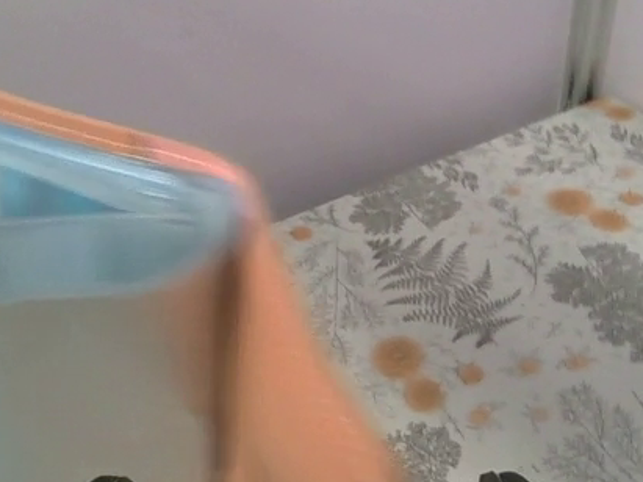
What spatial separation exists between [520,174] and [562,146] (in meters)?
0.064

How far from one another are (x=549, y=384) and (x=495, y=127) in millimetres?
360

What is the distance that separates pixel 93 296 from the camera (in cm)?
11.2

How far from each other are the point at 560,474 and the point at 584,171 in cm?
33.0

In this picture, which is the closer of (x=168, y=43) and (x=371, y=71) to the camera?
(x=168, y=43)

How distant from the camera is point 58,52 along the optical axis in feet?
1.721

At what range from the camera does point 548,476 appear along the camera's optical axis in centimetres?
43.6

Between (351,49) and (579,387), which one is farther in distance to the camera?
(351,49)

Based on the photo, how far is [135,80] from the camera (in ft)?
1.847

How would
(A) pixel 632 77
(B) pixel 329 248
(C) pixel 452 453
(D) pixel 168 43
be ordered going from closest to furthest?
(C) pixel 452 453
(D) pixel 168 43
(B) pixel 329 248
(A) pixel 632 77

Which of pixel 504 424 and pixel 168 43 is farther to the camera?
pixel 168 43

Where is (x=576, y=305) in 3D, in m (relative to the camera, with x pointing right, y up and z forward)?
(0.202, -0.052, 0.538)

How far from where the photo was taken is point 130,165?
0.131 metres

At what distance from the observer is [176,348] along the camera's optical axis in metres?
0.121

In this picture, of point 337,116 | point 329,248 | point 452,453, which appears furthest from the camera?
point 337,116

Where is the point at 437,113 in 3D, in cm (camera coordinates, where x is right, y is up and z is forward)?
(12.1, 13.3, 71.7)

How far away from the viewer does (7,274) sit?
11.1cm

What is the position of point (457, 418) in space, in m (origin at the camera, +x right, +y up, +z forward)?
(0.096, -0.127, 0.475)

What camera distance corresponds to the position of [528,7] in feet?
2.263

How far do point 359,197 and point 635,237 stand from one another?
253 millimetres

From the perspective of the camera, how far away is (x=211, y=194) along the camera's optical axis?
124mm

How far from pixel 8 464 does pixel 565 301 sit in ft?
1.616
